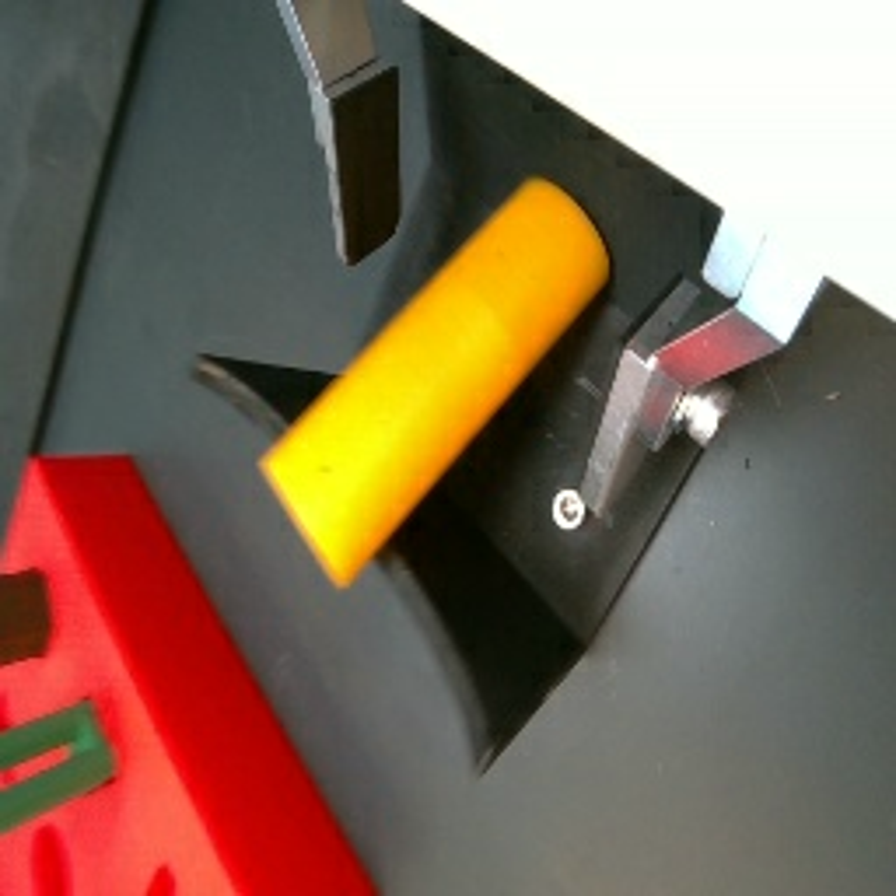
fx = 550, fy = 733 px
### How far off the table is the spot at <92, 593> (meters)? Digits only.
0.049

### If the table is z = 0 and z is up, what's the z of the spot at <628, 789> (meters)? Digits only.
0.000

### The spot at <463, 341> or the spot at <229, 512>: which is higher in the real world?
spot at <463, 341>

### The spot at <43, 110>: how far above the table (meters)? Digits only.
0.032

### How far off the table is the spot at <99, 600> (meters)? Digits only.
0.048

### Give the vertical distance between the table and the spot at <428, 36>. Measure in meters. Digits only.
0.034

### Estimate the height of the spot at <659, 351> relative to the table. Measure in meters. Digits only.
0.065

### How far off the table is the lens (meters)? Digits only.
0.178

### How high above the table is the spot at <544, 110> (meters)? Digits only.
0.034

